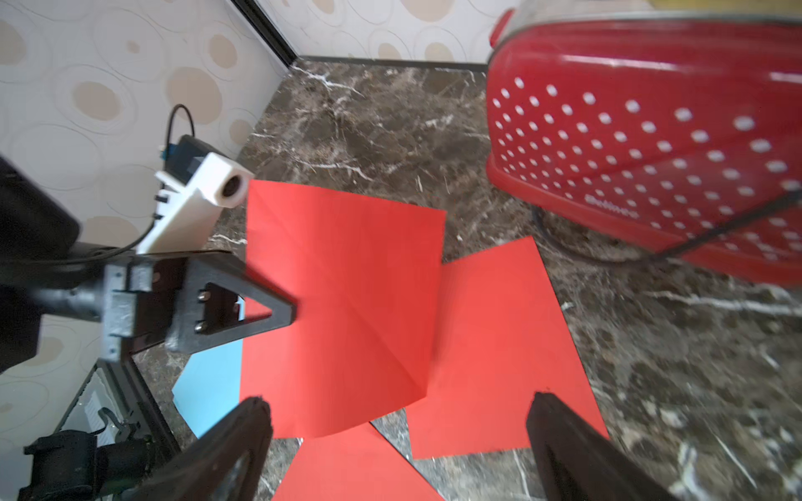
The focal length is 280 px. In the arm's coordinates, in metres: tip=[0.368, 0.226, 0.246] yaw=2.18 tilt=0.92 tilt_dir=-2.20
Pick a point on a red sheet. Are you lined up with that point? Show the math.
Red sheet: pixel (505, 352)
Where the gripper would land if it went straight down: (488, 385)
Offset right in the picture: about 0.022 m
Offset up in the picture: about 0.031 m
Picture right, in the arm's axes = (cos(yaw), sin(yaw)) = (cos(2.18), sin(2.18)) = (-0.572, 0.820)
Picture up, in the arm's axes = (-sin(yaw), cos(yaw)) = (-0.820, -0.572)
Move = offset right * picture right + offset up * picture up = 0.022 * (-0.572, 0.820) + 0.031 * (-0.820, -0.572) = (-0.038, 0.000) m
New position = tip + move = (0.368, 0.226) + (-0.038, 0.000) = (0.330, 0.226) m
Length of the move = sqrt((-0.038)^2 + 0.000^2) = 0.038 m
Lined up (within 0.02 m)? 0.038 >= 0.02, so no
